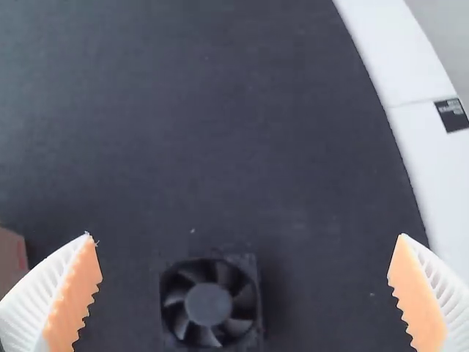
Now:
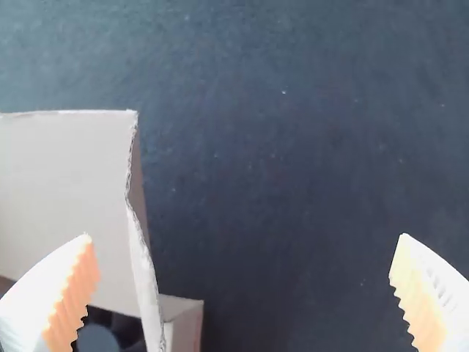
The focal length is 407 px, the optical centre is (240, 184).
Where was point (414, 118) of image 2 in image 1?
[126, 80]
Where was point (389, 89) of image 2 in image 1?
[108, 70]
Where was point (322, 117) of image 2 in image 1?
[68, 105]
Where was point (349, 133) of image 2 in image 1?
[84, 107]
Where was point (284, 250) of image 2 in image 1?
[58, 190]
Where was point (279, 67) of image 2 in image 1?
[43, 88]
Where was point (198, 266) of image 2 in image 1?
[16, 219]
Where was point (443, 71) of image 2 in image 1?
[147, 42]
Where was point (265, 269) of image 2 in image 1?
[50, 206]
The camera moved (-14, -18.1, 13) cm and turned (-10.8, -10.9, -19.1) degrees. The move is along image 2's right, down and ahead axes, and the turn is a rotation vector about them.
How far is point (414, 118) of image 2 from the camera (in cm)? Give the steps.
Match in image 1: (126, 80)
Lens distortion: too large to triangulate
Estimated depth ≈ 31.5 cm
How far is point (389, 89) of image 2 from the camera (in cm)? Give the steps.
Match in image 1: (108, 70)
Lens distortion: too large to triangulate
Estimated depth ≈ 32.2 cm
